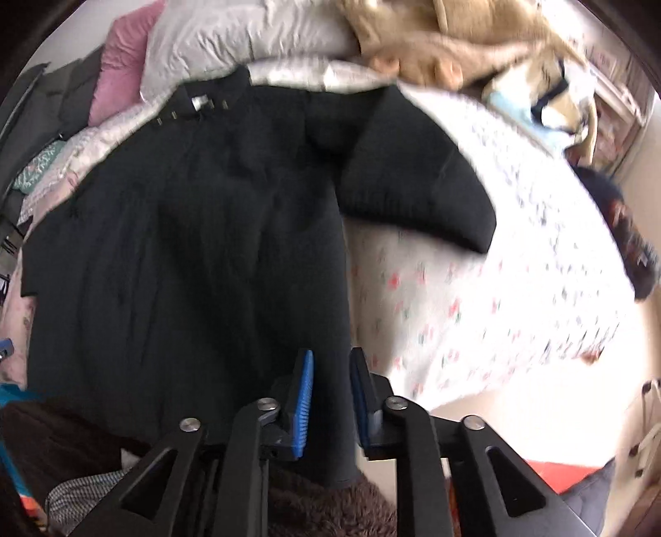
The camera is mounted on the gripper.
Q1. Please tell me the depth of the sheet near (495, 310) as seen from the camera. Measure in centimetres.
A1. Maybe 21.6 cm.

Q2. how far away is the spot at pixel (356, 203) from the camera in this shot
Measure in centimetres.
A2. It's 22.6 cm away.

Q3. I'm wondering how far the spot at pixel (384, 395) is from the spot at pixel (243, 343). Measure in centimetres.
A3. Best guess: 17.8 cm.

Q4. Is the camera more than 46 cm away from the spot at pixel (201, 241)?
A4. No.

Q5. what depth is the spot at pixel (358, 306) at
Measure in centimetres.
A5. Depth: 23.6 cm.

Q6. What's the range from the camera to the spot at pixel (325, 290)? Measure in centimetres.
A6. That's 23.2 cm.

